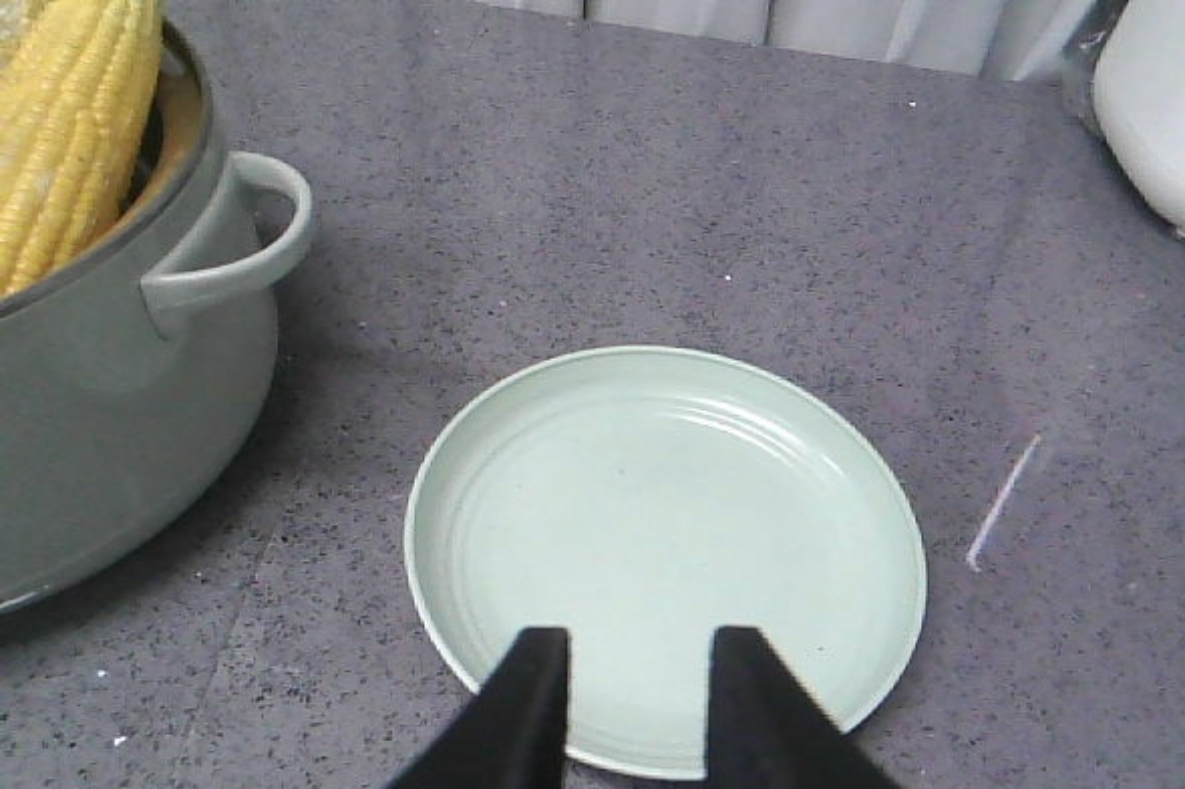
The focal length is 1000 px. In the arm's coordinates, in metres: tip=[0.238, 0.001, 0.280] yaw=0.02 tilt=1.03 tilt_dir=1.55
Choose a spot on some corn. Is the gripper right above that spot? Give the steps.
Corn: pixel (77, 81)
Going straight down, the gripper lands: below the picture
Offset right in the picture ≈ -0.177 m
Offset up in the picture ≈ 0.243 m
Picture right, in the arm's axes = (cos(yaw), sin(yaw)) = (cos(0.02), sin(0.02)) = (1.000, 0.020)
Picture up, in the arm's axes = (-sin(yaw), cos(yaw)) = (-0.020, 1.000)
Move = offset right × picture right + offset up × picture up = -0.177 × (1.000, 0.020) + 0.243 × (-0.020, 1.000) = (-0.182, 0.239) m
New position = tip + move = (0.238, 0.001) + (-0.182, 0.239) = (0.056, 0.240) m
Length of the move = √((-0.182)² + 0.239²) = 0.300 m
Lined up (within 0.02 m)? 0.300 ≥ 0.02, so no
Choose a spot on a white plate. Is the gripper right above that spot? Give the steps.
White plate: pixel (636, 498)
Going straight down, the gripper lands: below the picture
Offset right in the picture ≈ 0.016 m
Offset up in the picture ≈ 0.188 m
Picture right, in the arm's axes = (cos(yaw), sin(yaw)) = (cos(0.02), sin(0.02)) = (1.000, 0.020)
Picture up, in the arm's axes = (-sin(yaw), cos(yaw)) = (-0.020, 1.000)
Move = offset right × picture right + offset up × picture up = 0.016 × (1.000, 0.020) + 0.188 × (-0.020, 1.000) = (0.012, 0.188) m
New position = tip + move = (0.238, 0.001) + (0.012, 0.188) = (0.250, 0.189) m
Length of the move = √(0.012² + 0.188²) = 0.188 m
Lined up (within 0.02 m)? 0.188 ≥ 0.02, so no
